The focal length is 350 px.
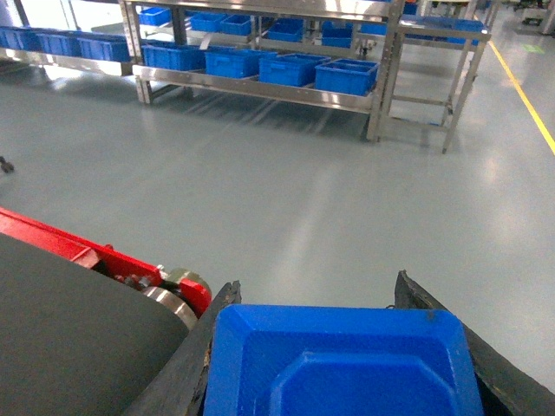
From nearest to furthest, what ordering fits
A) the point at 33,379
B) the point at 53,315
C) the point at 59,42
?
the point at 33,379
the point at 53,315
the point at 59,42

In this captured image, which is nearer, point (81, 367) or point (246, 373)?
point (246, 373)

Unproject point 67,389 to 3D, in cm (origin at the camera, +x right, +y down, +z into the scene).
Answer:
(-18.9, 15.1, 30.4)

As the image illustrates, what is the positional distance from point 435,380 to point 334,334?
0.024m

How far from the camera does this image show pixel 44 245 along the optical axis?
44.4 centimetres

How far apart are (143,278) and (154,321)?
6.5cm

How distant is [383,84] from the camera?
2.331 metres

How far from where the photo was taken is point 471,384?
6.2 cm

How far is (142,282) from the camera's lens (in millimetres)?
417

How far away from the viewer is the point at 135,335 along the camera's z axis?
0.358 m

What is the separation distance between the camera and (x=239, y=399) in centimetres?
6.8

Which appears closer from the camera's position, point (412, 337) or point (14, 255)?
point (412, 337)

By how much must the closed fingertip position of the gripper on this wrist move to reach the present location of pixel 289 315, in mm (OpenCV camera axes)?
(-8, -4, -36)

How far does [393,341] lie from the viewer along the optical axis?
0.219 ft

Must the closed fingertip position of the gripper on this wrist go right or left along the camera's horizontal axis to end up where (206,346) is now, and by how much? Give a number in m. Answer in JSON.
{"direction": "left", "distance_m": 0.024}

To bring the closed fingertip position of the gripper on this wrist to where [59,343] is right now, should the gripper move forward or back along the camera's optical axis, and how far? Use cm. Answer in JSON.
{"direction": "forward", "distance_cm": 23.4}

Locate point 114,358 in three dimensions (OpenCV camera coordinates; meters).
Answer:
(-0.164, 0.136, 0.335)

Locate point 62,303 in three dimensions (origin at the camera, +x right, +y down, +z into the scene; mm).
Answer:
(-237, 93, 371)

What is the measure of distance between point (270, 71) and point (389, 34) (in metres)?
0.817

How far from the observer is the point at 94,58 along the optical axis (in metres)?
2.799

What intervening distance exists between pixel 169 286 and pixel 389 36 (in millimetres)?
2238

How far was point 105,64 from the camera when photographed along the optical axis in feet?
9.066

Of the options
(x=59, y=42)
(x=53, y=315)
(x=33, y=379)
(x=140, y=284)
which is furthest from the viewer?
(x=59, y=42)

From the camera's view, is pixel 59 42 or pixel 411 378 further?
pixel 59 42

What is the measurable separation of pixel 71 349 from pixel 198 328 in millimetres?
333

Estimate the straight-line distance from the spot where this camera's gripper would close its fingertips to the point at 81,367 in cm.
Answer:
31.5
